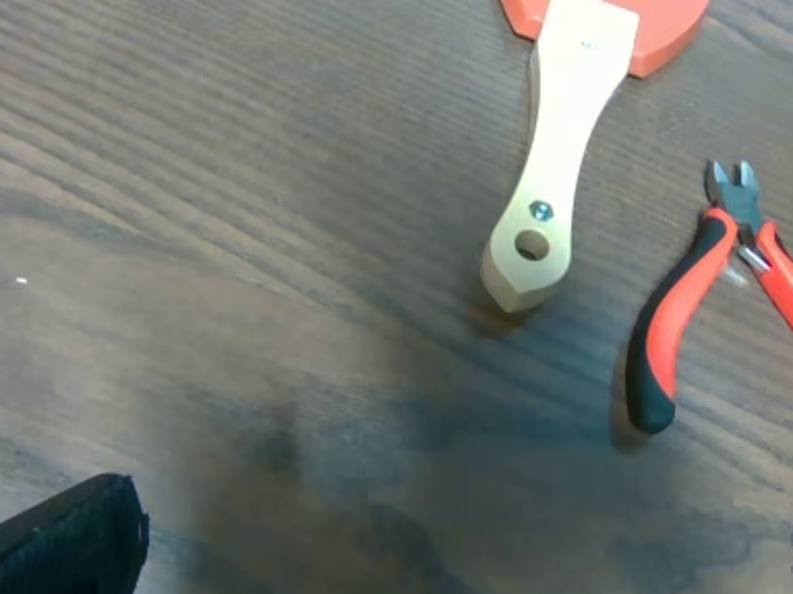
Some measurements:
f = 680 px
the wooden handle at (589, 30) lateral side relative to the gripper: Right.
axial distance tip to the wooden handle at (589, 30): 187 mm.
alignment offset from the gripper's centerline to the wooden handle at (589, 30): 42 mm to the right; 48 mm up.
